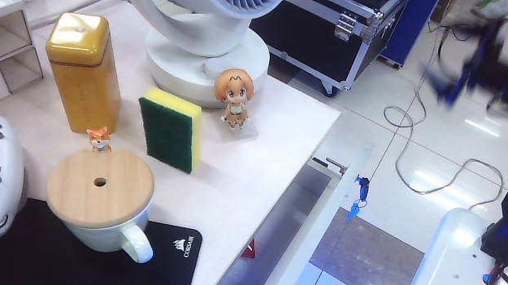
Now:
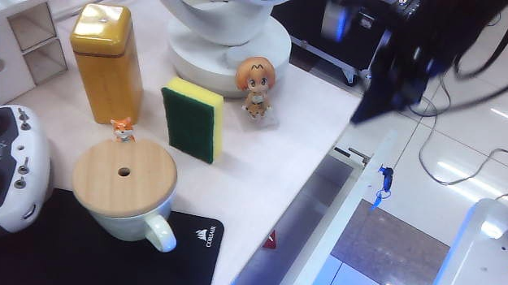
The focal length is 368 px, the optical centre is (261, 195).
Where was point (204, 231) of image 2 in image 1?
[182, 241]
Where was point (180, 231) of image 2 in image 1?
[157, 241]
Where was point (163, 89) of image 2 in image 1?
[141, 99]
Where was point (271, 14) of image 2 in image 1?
[250, 26]
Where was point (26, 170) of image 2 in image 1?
out of view
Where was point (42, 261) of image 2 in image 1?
[14, 273]
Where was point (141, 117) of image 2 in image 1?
[118, 126]
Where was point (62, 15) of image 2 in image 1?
[37, 23]
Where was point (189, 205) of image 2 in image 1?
[167, 214]
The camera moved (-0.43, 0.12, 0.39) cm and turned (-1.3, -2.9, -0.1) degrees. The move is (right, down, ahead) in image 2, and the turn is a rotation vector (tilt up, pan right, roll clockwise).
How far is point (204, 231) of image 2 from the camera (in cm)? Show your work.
Same point in image 1: (182, 241)
Lens distortion: small
Corrected for the turn = (182, 241) rotated by (1.3, 2.9, 0.1) degrees = (201, 232)
Parallax in x = 201 - 204 = -3 px, too small to triangulate
Depth by eye ≈ 45.6 cm
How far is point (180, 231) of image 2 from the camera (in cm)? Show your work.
Same point in image 1: (157, 241)
Lens distortion: small
Corrected for the turn = (157, 241) rotated by (1.3, 2.9, 0.1) degrees = (177, 232)
Parallax in x = 177 - 180 = -3 px, too small to triangulate
Depth by eye ≈ 45.2 cm
